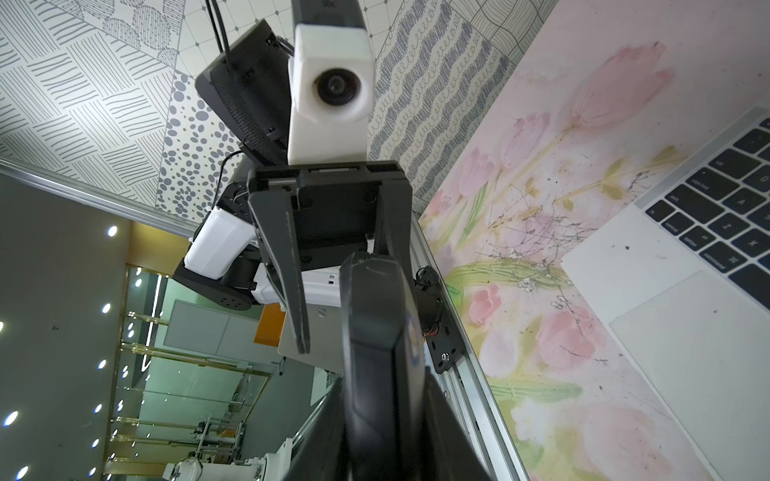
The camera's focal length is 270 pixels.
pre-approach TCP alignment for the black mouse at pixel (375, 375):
Left: 2 mm, then up: 35 mm
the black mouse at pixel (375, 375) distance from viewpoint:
60 mm
